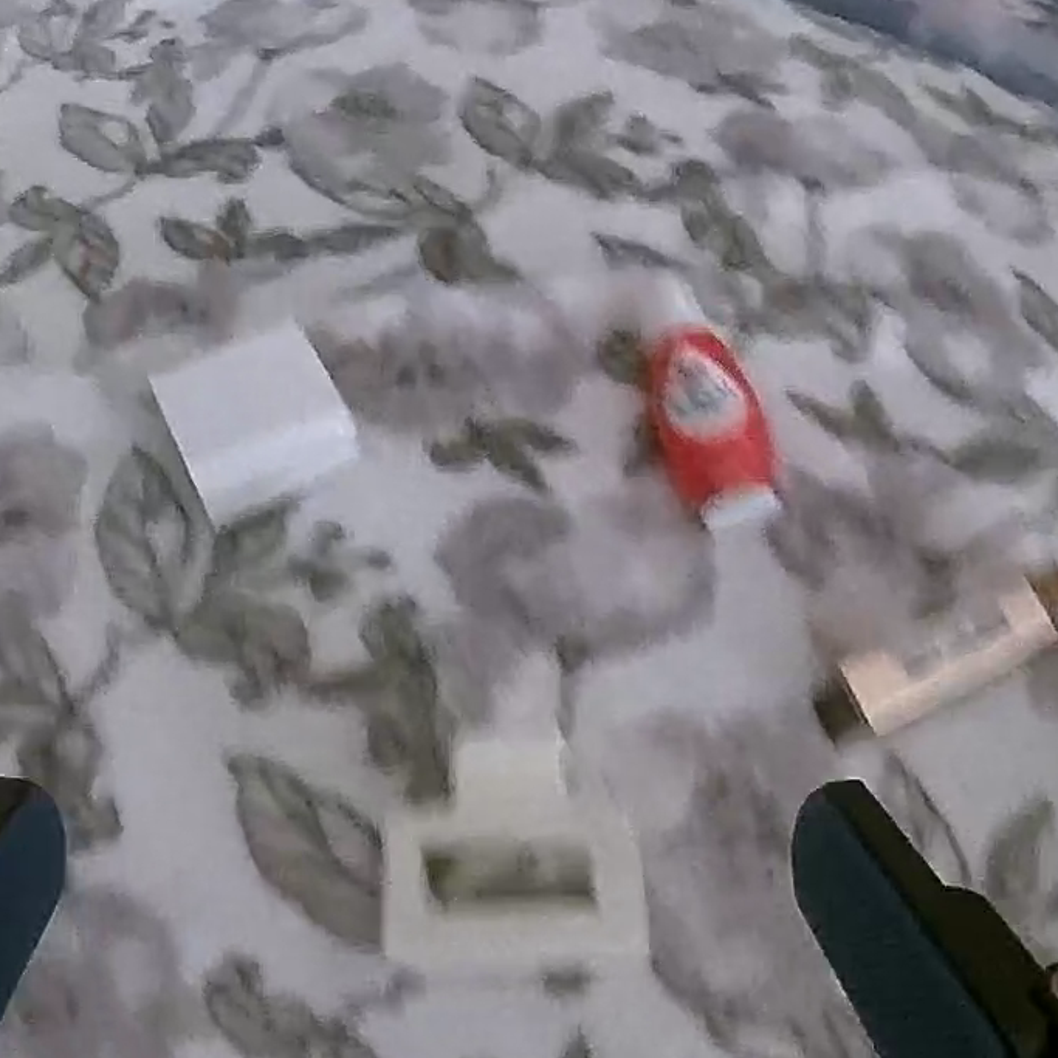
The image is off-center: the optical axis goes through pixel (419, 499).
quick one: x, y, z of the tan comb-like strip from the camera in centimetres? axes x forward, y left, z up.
(20.3, -12.8, -3.1)
